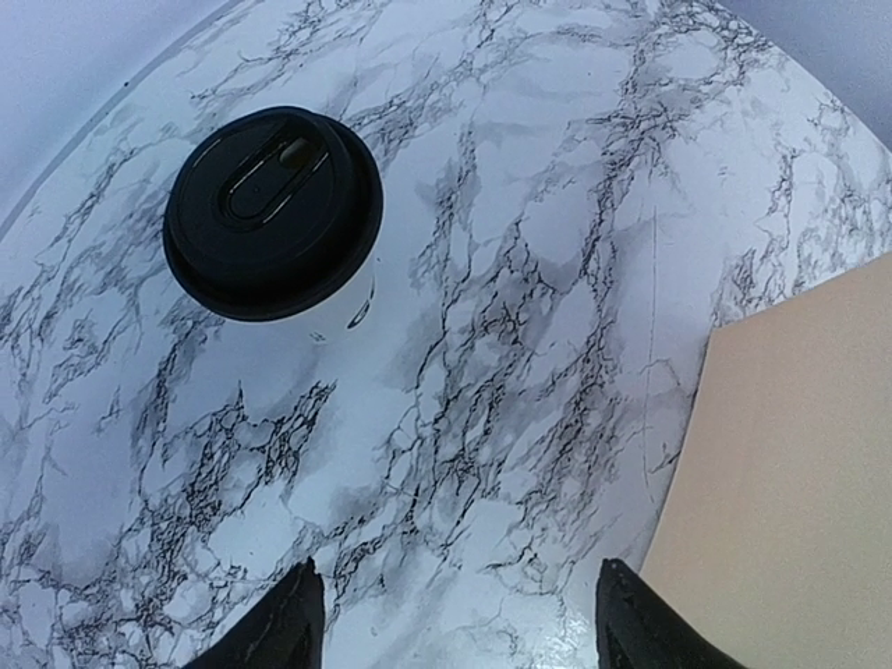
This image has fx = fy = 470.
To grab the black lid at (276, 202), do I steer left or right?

left

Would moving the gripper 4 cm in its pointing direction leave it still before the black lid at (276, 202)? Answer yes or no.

yes

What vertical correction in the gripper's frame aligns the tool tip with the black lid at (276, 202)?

6.9 cm up

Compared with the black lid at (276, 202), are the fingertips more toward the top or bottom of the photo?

bottom

